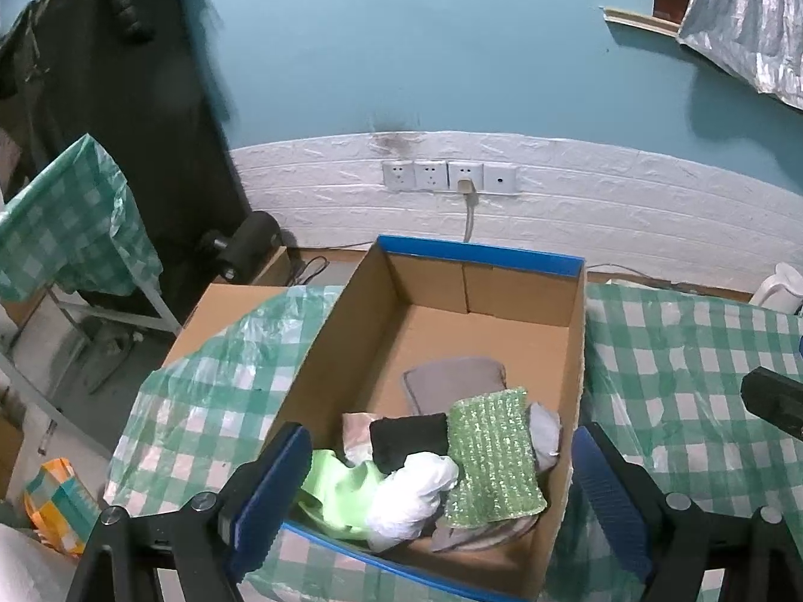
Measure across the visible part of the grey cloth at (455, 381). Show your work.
Physical size ≈ 11.0 cm
Endpoints: (406, 397), (503, 366)
Size in pixels = √((503 - 406)² + (397 - 366)²) = 102 px
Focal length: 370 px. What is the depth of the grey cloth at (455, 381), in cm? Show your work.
Distance from the camera = focal length × physical size / size in pixels = 370 × 11.0 / 102 = 39.9 cm
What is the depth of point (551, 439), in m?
0.264
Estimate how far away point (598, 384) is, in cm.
37.5
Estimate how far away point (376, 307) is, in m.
0.425
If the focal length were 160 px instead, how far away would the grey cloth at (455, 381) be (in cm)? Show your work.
Distance from the camera = focal length × physical size / size in pixels = 160 × 11.0 / 102 = 17.3 cm
